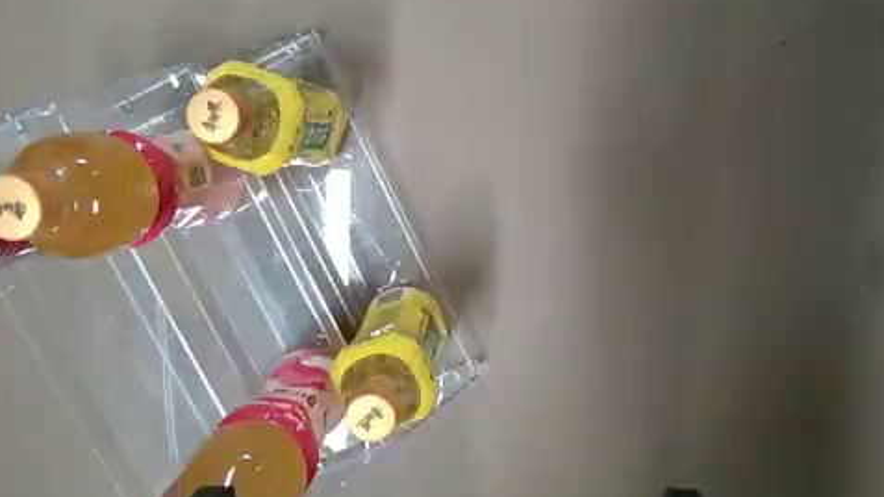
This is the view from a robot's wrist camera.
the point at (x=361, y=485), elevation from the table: 0.000 metres
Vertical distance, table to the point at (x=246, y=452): 0.238 metres
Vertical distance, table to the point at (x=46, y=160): 0.271 metres
